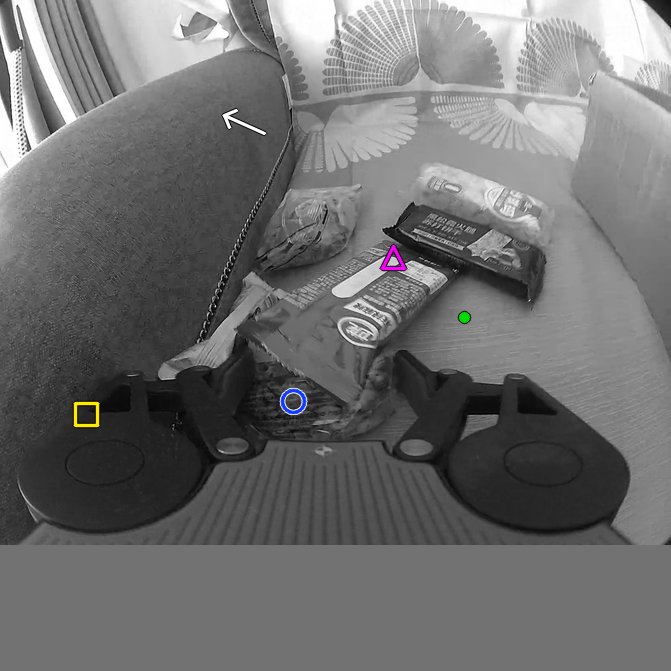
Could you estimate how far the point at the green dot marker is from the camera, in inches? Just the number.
6.9

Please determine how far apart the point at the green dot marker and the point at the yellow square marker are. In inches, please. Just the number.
7.4

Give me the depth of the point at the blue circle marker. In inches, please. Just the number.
4.7

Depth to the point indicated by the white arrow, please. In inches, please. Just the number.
8.1

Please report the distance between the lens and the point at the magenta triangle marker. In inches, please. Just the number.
7.5

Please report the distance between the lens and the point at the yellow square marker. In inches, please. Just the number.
2.3

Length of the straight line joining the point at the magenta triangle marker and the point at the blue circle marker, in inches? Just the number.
4.4

